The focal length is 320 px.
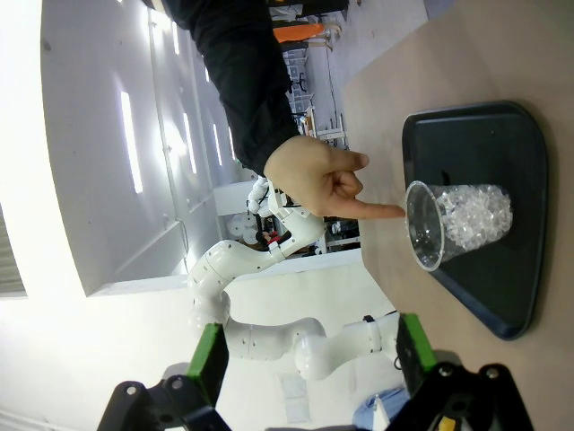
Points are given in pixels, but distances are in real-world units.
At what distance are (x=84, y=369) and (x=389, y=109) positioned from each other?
2.805 metres

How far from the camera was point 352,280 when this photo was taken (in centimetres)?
197.3

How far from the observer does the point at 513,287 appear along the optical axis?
297 mm

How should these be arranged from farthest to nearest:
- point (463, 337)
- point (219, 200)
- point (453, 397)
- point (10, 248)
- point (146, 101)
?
point (219, 200)
point (146, 101)
point (10, 248)
point (463, 337)
point (453, 397)

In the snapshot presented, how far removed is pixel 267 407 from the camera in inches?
85.86

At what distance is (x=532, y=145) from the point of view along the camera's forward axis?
0.237 m

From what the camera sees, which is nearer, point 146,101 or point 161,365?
point 161,365

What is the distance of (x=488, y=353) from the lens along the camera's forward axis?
35.8 centimetres

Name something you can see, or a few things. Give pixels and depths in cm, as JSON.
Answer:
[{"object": "iced cup", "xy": [456, 220], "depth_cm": 28.0}]

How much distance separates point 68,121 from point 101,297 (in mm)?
1355

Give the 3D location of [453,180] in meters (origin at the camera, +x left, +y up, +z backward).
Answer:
(-0.232, 0.065, -0.407)

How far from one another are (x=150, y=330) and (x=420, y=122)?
2.147 metres

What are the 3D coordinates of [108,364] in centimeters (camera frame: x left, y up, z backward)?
(141.3, -108.3, -209.1)

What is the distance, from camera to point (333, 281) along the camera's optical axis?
196.3cm

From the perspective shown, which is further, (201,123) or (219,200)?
(219,200)

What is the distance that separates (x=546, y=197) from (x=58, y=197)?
2441 millimetres

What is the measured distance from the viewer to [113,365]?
6.871ft

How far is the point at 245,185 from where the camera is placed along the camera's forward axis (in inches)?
239.22
